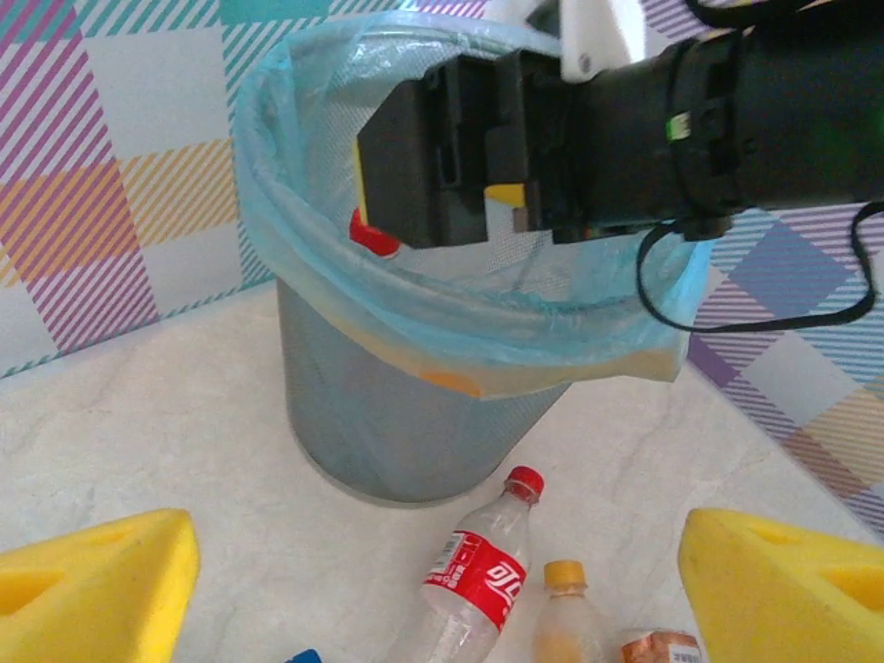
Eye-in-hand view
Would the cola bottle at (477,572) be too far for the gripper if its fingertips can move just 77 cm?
no
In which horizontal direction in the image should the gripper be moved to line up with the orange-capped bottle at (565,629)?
right
